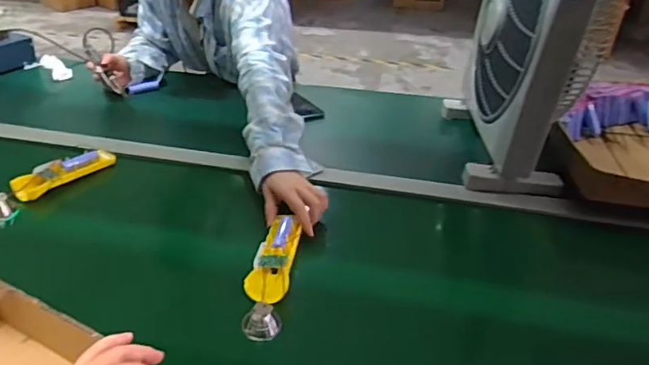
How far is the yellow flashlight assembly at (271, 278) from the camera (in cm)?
66.4
